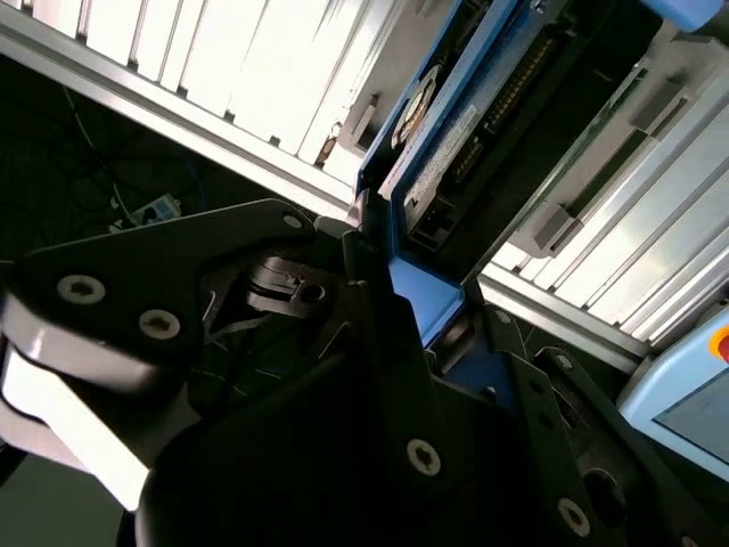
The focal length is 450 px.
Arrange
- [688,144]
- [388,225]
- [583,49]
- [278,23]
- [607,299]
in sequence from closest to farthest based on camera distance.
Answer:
[583,49], [388,225], [278,23], [688,144], [607,299]

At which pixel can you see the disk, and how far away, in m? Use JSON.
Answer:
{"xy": [461, 127], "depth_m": 0.130}

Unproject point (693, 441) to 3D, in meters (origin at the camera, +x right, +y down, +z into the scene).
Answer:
(0.336, 0.173, 0.453)

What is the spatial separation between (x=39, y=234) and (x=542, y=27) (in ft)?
5.30

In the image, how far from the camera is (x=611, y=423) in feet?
0.34

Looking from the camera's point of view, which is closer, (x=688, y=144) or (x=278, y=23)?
(x=278, y=23)

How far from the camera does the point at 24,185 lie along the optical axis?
1289 millimetres

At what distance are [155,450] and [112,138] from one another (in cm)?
138.3

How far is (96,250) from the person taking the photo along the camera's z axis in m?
0.08

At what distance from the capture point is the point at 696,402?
426mm

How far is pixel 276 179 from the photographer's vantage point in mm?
379

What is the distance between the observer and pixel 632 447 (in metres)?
0.10

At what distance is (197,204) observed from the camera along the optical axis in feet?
4.25

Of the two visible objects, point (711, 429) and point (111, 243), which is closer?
point (111, 243)

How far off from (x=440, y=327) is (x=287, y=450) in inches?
3.08

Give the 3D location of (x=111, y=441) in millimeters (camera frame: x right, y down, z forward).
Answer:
(-36, 24, 63)

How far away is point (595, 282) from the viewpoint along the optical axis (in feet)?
1.34

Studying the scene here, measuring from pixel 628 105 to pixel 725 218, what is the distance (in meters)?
0.14
